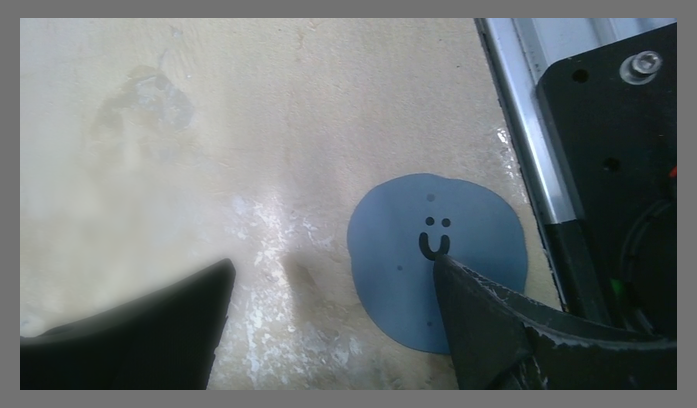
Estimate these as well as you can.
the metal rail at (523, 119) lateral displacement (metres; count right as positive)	0.09
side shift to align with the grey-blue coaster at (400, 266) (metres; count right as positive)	0.03
